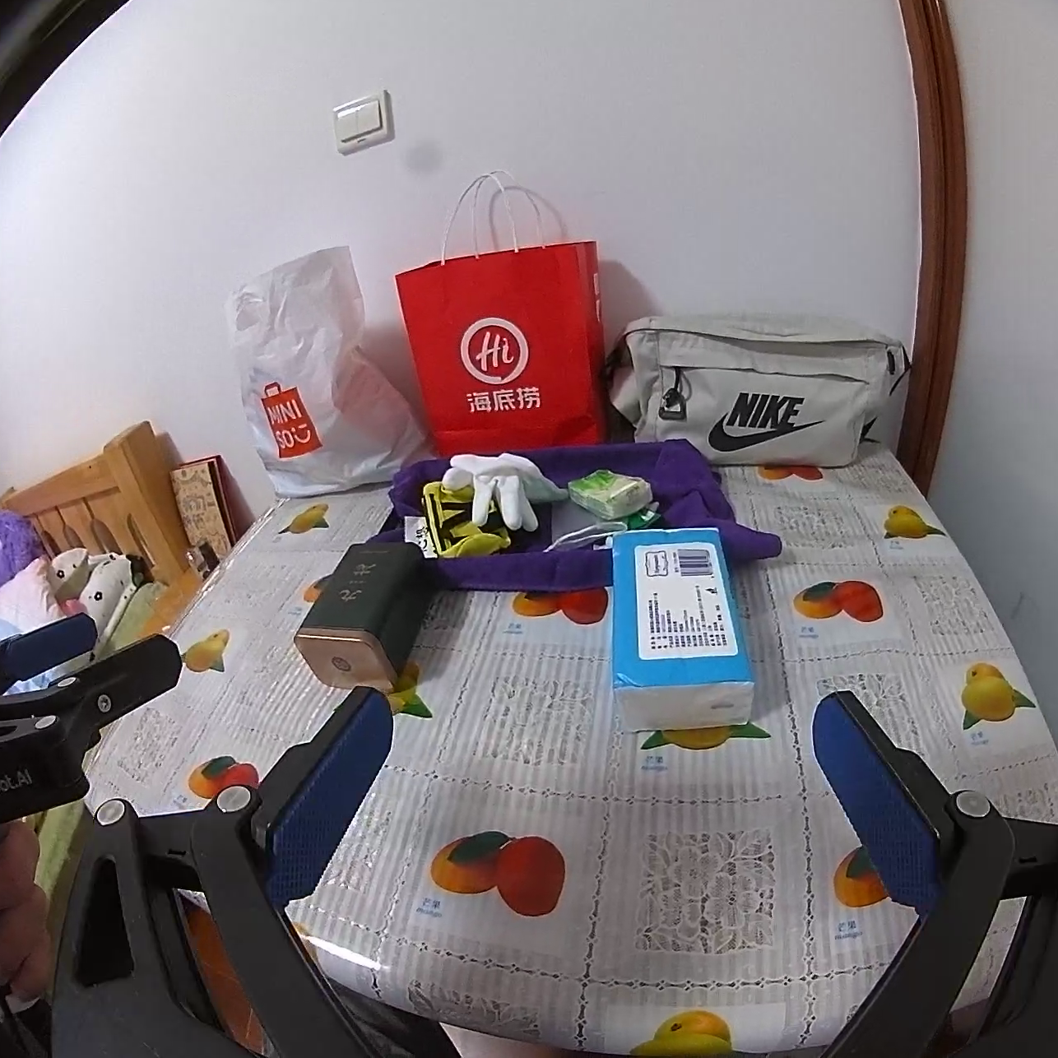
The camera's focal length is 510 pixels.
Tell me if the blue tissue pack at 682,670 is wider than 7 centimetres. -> Yep.
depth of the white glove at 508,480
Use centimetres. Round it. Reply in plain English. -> The distance between the lens and the white glove at 508,480 is 50 centimetres.
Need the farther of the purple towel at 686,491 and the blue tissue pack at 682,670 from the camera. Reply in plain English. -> Depth comparison of the purple towel at 686,491 and the blue tissue pack at 682,670: the farther is the purple towel.
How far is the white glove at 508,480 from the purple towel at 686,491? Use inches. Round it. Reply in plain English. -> The direct distance between the white glove at 508,480 and the purple towel at 686,491 works out to 7 inches.
